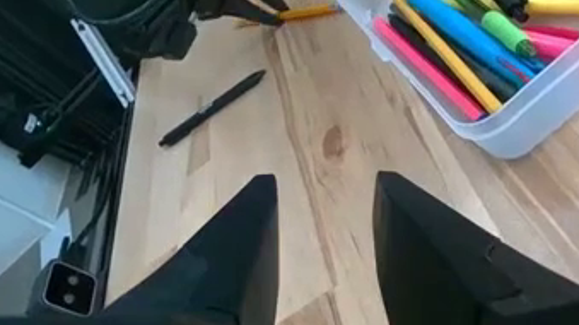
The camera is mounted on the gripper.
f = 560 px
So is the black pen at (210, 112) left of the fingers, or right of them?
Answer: Left
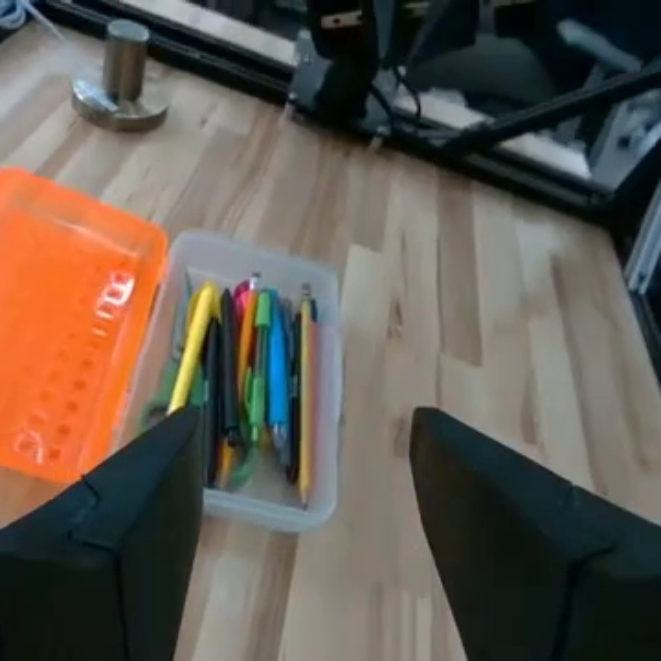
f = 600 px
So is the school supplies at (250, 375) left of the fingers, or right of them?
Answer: Left
